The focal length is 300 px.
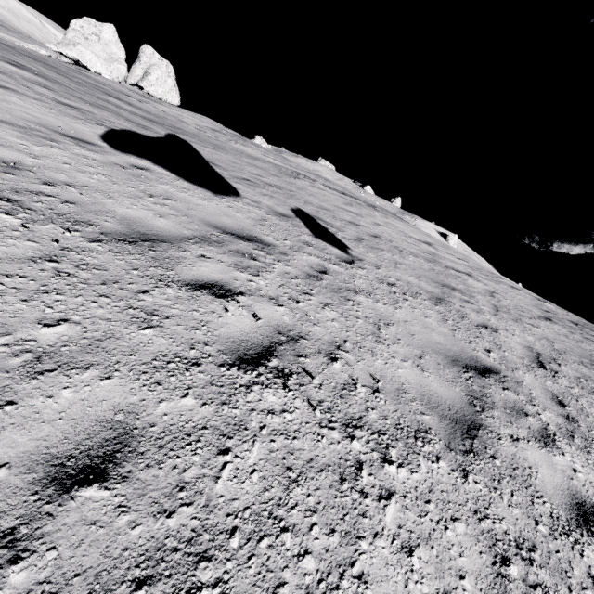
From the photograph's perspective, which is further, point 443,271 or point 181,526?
point 443,271

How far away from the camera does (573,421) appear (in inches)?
162

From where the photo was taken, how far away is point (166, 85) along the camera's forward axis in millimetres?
45469

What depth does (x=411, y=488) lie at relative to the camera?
213cm

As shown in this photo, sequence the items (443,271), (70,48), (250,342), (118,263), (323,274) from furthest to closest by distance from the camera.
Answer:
(70,48) → (443,271) → (323,274) → (118,263) → (250,342)

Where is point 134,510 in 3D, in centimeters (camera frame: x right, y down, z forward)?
(-77, 101, 140)

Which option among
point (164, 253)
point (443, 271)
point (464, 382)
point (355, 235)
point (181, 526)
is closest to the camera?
point (181, 526)

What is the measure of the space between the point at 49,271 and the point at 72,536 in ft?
6.81

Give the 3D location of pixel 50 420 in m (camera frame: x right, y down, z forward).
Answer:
(-1.31, 0.66, 1.58)

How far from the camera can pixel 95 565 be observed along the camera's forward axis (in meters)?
1.21

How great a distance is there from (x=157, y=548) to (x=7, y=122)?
6.87 metres

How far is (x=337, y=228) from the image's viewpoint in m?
8.66

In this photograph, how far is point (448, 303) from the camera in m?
6.69

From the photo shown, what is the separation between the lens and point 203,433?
1.86m

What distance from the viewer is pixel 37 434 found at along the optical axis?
1501 millimetres

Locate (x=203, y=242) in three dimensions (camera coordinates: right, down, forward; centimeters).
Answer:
(-131, -76, 418)

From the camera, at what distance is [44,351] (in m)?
1.88

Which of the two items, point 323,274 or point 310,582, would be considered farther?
point 323,274

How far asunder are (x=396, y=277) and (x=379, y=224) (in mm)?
6679

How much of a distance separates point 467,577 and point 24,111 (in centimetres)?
913

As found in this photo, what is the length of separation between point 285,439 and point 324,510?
48 cm

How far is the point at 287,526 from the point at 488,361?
14.5 ft

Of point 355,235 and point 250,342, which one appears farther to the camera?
point 355,235
